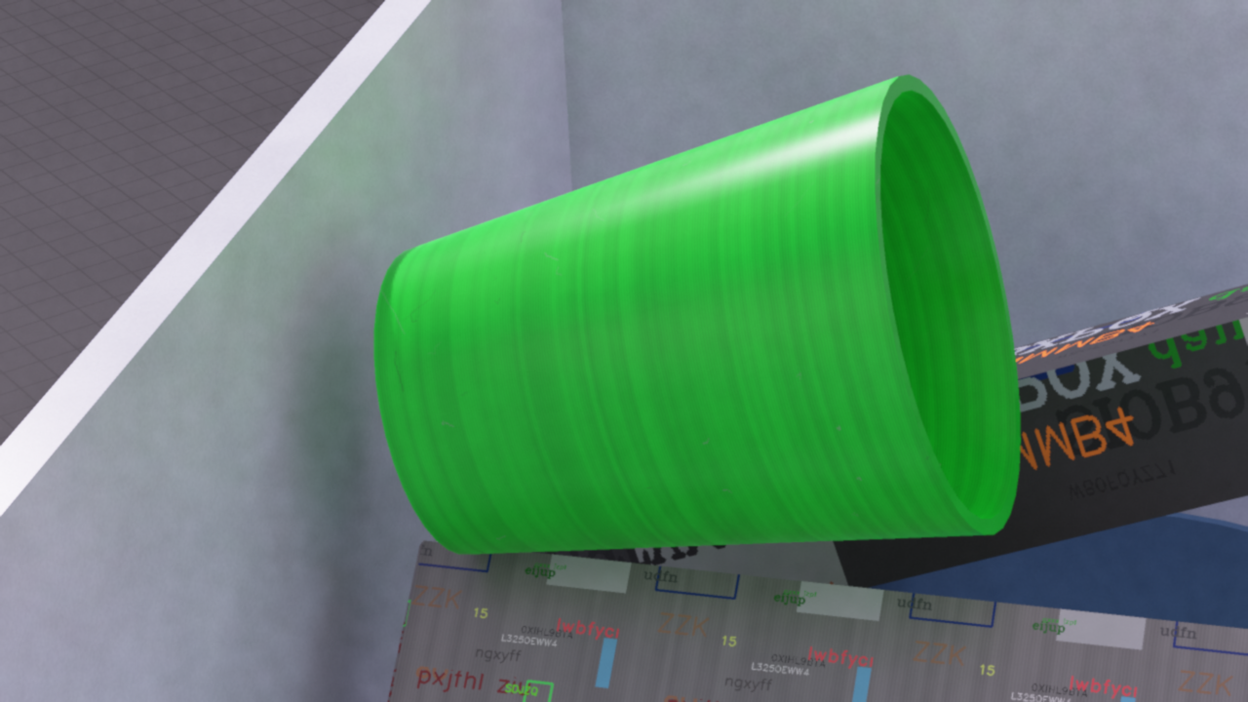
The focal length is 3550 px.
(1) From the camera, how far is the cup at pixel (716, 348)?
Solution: About 0.636m.
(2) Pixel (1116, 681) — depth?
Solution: About 0.662m.
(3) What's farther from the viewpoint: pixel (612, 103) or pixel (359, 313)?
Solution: Pixel (612, 103).
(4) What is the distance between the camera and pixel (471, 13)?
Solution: About 0.769m.
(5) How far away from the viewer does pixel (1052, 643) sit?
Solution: About 0.667m.
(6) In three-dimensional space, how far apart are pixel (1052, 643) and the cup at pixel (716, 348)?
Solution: About 0.090m.
